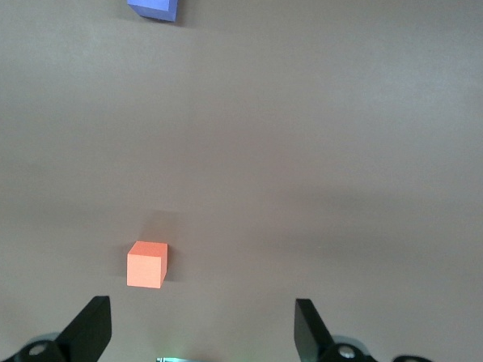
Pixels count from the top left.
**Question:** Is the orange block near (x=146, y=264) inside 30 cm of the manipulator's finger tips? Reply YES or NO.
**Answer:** NO

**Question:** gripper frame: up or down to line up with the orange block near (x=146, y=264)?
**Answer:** down

